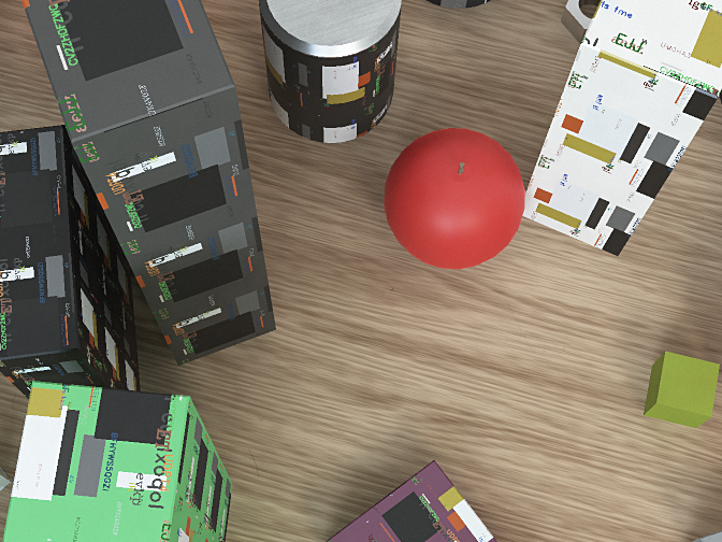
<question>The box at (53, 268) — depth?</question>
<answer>50.5 cm</answer>
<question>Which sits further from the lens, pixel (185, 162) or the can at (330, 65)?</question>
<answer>the can at (330, 65)</answer>
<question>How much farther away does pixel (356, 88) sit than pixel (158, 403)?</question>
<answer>19.5 cm</answer>
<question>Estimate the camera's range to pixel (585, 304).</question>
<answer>69.0 cm</answer>
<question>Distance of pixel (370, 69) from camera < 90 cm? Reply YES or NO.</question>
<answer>YES</answer>
